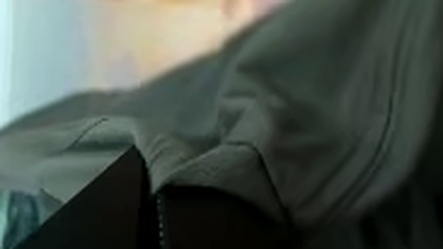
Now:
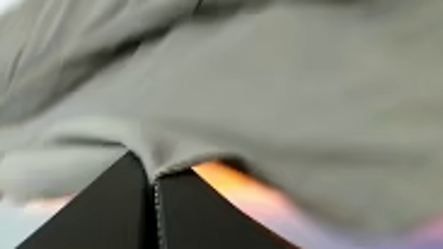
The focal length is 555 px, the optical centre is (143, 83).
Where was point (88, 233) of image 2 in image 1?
on the gripper
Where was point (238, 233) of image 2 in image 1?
on the gripper
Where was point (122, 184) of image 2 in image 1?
on the gripper
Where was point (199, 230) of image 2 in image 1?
on the gripper
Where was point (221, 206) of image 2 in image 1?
on the gripper
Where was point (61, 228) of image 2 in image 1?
on the gripper
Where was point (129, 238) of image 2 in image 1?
on the gripper
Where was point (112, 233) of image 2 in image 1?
on the gripper
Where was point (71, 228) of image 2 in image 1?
on the gripper
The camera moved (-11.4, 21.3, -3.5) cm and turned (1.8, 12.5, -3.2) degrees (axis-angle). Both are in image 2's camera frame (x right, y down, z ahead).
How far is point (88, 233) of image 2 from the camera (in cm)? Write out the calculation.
Match in image 1: it moves with the camera, so can't triangulate
Depth by eye ≈ 10.7 cm
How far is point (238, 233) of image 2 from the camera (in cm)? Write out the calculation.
Match in image 1: it moves with the camera, so can't triangulate
Depth by eye ≈ 10.8 cm
